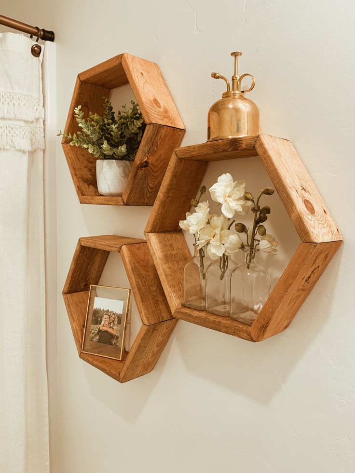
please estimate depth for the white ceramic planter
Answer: roughly 38.4 in
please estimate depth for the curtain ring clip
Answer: roughly 45.7 in
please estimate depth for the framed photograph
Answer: roughly 41.7 in
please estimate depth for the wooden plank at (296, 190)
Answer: roughly 28.9 in
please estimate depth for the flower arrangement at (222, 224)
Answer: roughly 31.7 in
